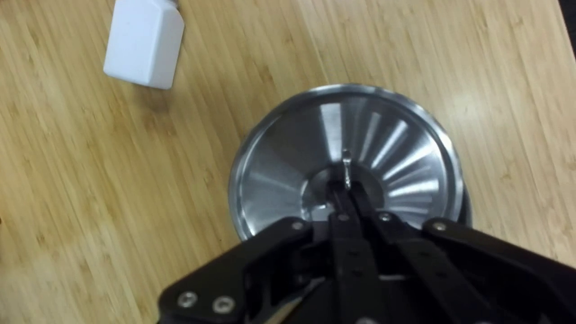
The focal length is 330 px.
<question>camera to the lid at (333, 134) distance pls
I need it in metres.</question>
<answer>0.172 m.</answer>
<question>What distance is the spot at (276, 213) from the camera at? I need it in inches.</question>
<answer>Roughly 7.1 in.</answer>
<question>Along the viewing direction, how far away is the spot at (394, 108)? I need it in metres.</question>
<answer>Around 0.168 m.</answer>
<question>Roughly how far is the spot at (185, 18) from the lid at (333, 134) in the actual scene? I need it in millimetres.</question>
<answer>About 166 mm apart.</answer>
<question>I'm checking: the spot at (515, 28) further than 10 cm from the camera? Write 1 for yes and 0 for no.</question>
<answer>1</answer>
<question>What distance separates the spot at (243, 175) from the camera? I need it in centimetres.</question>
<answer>About 18.0 cm from the camera.</answer>
